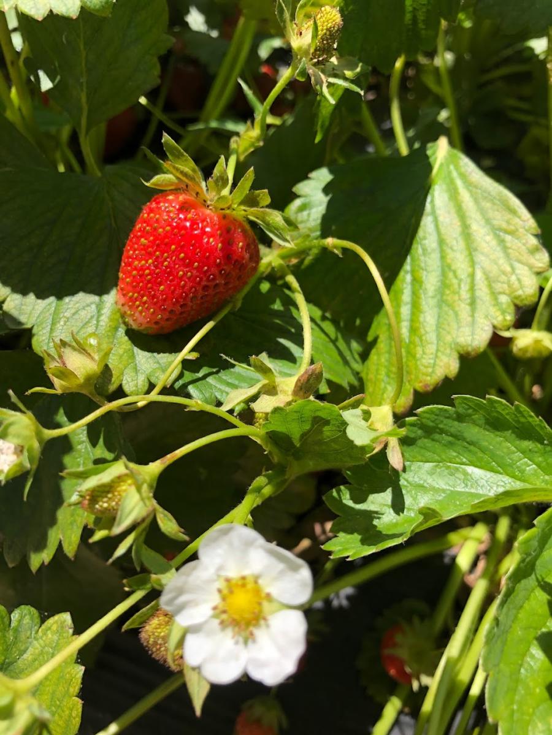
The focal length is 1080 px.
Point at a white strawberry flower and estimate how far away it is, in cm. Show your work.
Position in the image: (240, 608)
Edge pixels: (226, 525), (256, 680)
Apparent size = √((256 - 226)² + (680 - 525)²) = 158 px
Physical size ≈ 2.9 cm
Distance = focal length × physical size / apparent size = 1080 × 2.9 / 158 = 19.8 cm
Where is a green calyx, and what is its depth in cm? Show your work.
Position in the image: (221, 190)
Edge pixels: (150, 155), (294, 228)
Apparent size = √((294 - 150)² + (228 - 155)²) = 161 px
Physical size ≈ 3.5 cm
Distance = focal length × physical size / apparent size = 1080 × 3.5 / 161 = 23.5 cm
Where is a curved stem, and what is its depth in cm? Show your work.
Position in the image: (145, 401)
Edge pixels: (43, 429), (249, 426)
Apparent size = √((249 - 43)² + (429 - 426)²) = 206 px
Physical size ≈ 4.1 cm
Distance = focal length × physical size / apparent size = 1080 × 4.1 / 206 = 21.5 cm
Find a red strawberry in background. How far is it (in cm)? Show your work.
Position in the image: (192, 246)
Edge pixels: (137, 329), (251, 169)
Apparent size = √((251 - 137)² + (329 - 169)²) = 196 px
Physical size ≈ 4.3 cm
Distance = focal length × physical size / apparent size = 1080 × 4.3 / 196 = 23.7 cm
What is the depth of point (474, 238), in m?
0.273
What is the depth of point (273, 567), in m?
0.197
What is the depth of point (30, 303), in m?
0.250
